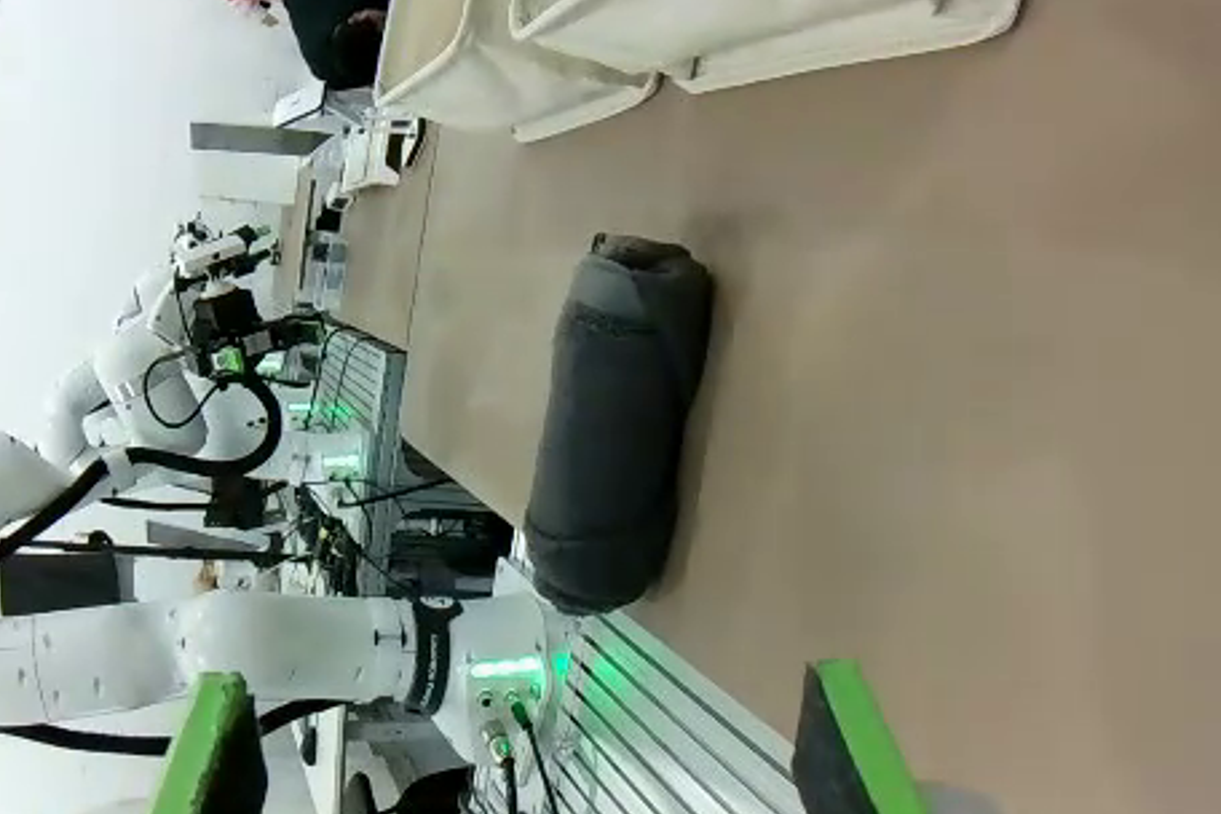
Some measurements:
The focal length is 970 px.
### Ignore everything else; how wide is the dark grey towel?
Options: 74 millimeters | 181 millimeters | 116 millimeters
74 millimeters

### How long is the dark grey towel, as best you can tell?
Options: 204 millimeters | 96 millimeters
204 millimeters

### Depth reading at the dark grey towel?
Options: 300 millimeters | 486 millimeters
486 millimeters

